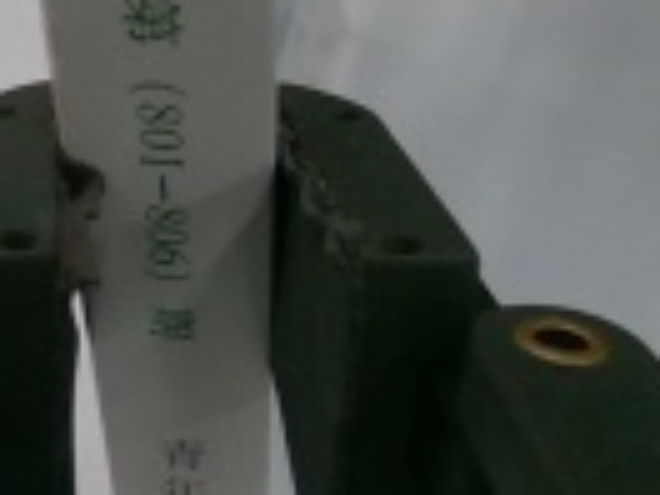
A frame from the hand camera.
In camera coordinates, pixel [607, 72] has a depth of 11.3 inches.
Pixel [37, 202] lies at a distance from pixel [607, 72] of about 8.9 inches.
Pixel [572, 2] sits 12.1 inches from the camera.
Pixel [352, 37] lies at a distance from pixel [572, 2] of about 2.5 inches.
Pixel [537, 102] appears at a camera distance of 10.8 inches.
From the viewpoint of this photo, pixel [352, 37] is 11.3 inches away.
